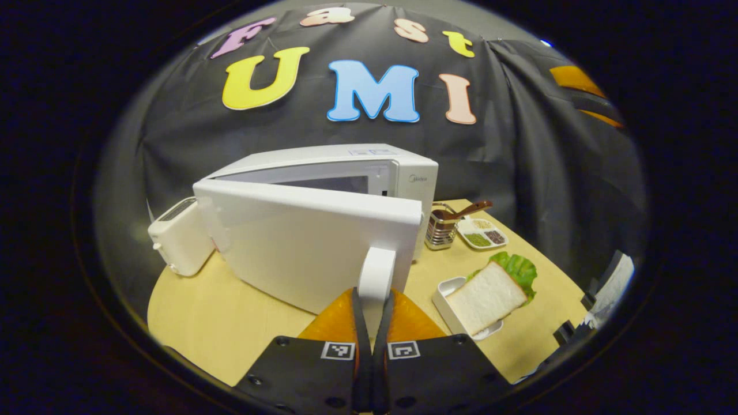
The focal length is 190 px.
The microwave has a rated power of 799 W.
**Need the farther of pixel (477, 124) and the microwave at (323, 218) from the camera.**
pixel (477, 124)

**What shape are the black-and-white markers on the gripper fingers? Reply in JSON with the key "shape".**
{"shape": "square"}

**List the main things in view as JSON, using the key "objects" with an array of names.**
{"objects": ["microwave", "toaster", "table", "bread", "lettuce", "white tray", "divided dish", "metal container", "colorful letters", "black curtain", "gripper"]}

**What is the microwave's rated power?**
799 W

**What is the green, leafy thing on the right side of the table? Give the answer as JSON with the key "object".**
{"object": "lettuce"}

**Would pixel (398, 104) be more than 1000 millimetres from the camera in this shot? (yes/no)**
No.

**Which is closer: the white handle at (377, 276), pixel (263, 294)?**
white handle at (377, 276)

